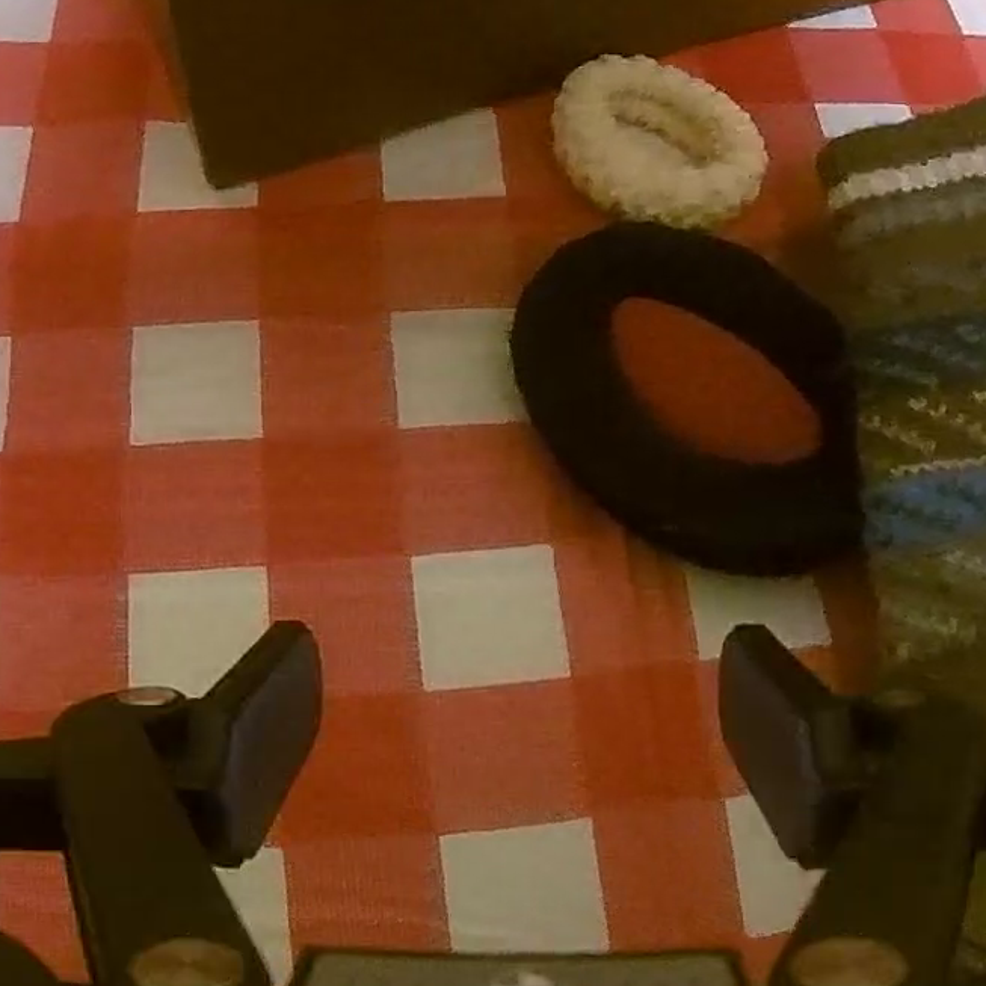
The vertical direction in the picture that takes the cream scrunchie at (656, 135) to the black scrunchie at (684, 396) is down.
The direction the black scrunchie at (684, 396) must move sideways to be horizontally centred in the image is left.
